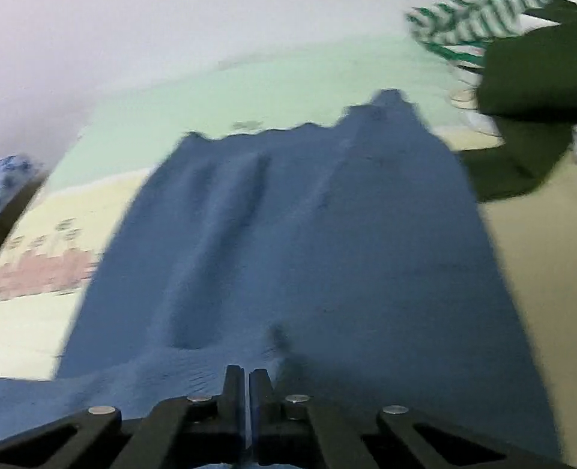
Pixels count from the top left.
**How far back from the lens is the blue garment at pixel <307, 237> in cm? No need to be exact.**
about 29 centimetres

**So how far away from us is the spot at <284, 80> in this picture in cm? No need to be exact.**
about 52 centimetres

**What's the depth to the spot at <565, 341> in cm? No need to be exact.**
about 21 centimetres

